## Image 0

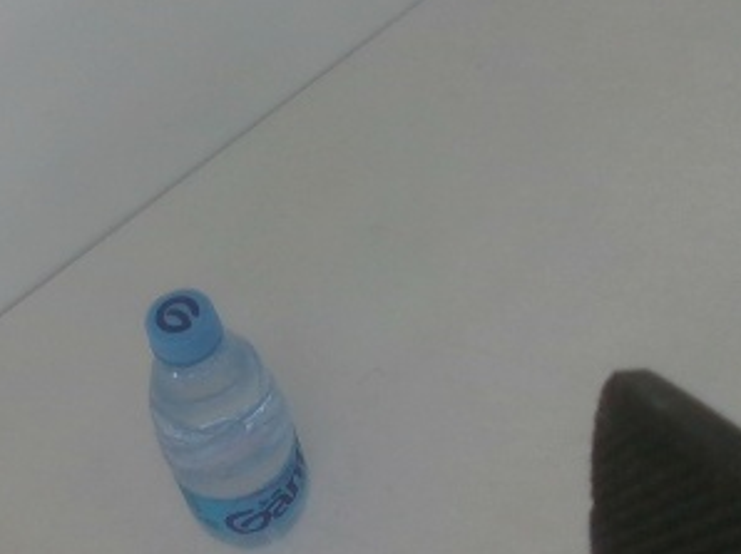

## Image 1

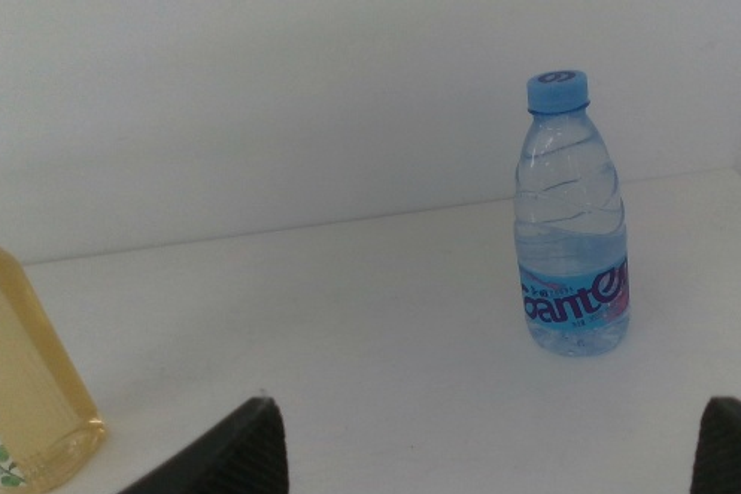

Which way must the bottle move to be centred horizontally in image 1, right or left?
left
